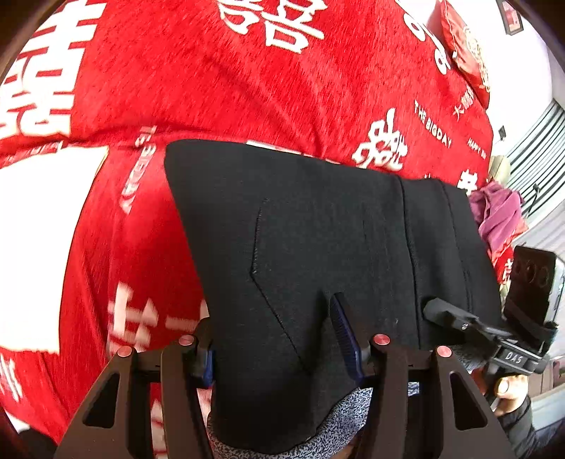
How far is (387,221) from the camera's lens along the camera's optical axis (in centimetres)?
17.2

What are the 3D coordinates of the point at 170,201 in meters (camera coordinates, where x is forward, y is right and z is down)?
(0.286, -0.166, -0.056)

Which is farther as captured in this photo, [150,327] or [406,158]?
[406,158]

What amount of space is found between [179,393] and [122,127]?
447mm

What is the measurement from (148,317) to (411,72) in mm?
728

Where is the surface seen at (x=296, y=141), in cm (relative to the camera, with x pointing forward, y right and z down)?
(43.1, 2.7, -20.8)

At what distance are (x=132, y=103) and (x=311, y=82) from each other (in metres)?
0.332

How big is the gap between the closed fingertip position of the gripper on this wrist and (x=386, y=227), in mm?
106

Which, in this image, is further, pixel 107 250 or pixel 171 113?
pixel 171 113

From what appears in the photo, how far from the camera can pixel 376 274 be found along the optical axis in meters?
0.154

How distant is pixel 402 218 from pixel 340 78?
354mm

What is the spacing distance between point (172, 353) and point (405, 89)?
0.651 meters

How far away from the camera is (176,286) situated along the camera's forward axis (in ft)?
0.713

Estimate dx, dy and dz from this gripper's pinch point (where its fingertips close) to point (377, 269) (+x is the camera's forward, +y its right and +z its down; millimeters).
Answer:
(26, 73, -12)

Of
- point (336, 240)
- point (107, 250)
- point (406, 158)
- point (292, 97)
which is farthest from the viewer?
point (406, 158)

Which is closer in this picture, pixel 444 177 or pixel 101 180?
pixel 101 180

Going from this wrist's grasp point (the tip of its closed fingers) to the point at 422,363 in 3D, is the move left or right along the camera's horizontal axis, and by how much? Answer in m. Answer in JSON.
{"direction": "right", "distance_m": 0.054}

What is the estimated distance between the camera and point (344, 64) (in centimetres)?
32.4

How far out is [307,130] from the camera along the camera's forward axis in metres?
0.413

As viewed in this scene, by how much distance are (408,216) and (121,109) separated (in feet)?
1.515

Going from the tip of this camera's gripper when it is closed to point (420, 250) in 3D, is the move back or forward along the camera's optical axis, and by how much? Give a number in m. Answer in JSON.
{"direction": "forward", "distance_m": 0.037}

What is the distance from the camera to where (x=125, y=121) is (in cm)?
27.9

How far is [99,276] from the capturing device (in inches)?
7.40

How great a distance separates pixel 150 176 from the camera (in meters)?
0.312

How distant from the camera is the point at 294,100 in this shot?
35.2cm

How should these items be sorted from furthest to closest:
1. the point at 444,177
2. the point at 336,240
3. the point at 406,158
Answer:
the point at 444,177 → the point at 406,158 → the point at 336,240

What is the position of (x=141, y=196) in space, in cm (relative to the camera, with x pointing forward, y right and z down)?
(28.3, -22.2, -6.7)
